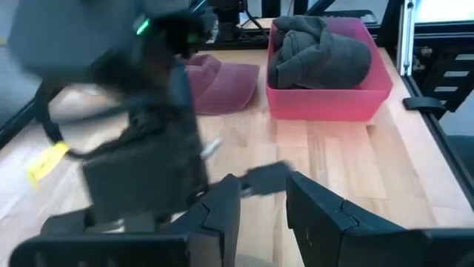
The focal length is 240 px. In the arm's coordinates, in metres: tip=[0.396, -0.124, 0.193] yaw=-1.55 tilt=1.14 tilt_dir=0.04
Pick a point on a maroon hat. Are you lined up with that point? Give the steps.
Maroon hat: pixel (223, 81)
Going straight down, the gripper lands: below the image
Error right in the image ≈ -0.046 m
Error up in the image ≈ 0.316 m
Image right, in the arm's axes = (cos(yaw), sin(yaw)) = (cos(-1.55), sin(-1.55)) = (0.021, -1.000)
Image up, in the arm's axes = (-sin(yaw), cos(yaw)) = (1.000, 0.021)
Move = error right × image right + error up × image up = -0.046 × (0.021, -1.000) + 0.316 × (1.000, 0.021) = (0.315, 0.053) m
Target = tip + move = (0.396, -0.124) + (0.315, 0.053) = (0.711, -0.071) m
Length of the move = √(0.315² + 0.053²) = 0.319 m
Lined up (within 0.02 m)? 0.319 ≥ 0.02, so no
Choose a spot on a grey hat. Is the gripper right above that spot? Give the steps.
Grey hat: pixel (323, 60)
Going straight down, the gripper lands: below the image
Error right in the image ≈ 0.122 m
Error up in the image ≈ 0.299 m
Image right, in the arm's axes = (cos(yaw), sin(yaw)) = (cos(-1.55), sin(-1.55)) = (0.021, -1.000)
Image up, in the arm's axes = (-sin(yaw), cos(yaw)) = (1.000, 0.021)
Move = error right × image right + error up × image up = 0.122 × (0.021, -1.000) + 0.299 × (1.000, 0.021) = (0.302, -0.116) m
Target = tip + move = (0.396, -0.124) + (0.302, -0.116) = (0.698, -0.240) m
Length of the move = √(0.302² + (-0.116)²) = 0.324 m
Lined up (within 0.02 m)? 0.324 ≥ 0.02, so no
